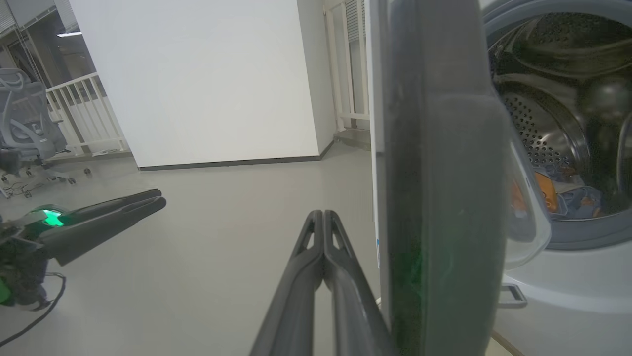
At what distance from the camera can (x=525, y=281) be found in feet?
1.219

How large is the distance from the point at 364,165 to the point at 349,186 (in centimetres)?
35.7

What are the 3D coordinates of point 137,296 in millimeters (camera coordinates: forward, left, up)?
(826, 610, -347)

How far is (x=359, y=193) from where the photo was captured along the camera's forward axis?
1.359 m

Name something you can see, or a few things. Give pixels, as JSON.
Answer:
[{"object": "office chair", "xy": [25, 129]}, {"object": "white wall", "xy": [197, 79]}]

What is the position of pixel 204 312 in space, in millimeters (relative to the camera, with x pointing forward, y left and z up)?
(750, 342, -360)

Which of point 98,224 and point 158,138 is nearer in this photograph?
point 98,224

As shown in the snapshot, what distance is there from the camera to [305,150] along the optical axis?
1.730 meters

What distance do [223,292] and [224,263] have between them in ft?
0.491

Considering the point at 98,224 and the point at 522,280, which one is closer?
the point at 98,224

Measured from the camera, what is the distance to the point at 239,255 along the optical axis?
0.979 metres

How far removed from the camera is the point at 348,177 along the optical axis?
1581mm

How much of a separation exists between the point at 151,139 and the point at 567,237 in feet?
7.549

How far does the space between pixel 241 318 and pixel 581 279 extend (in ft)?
2.445

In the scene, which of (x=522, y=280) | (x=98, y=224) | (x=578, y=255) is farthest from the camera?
(x=522, y=280)

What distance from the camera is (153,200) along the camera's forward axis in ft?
0.792

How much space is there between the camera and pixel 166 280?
35.46 inches

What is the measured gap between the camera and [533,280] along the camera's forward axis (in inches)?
14.18
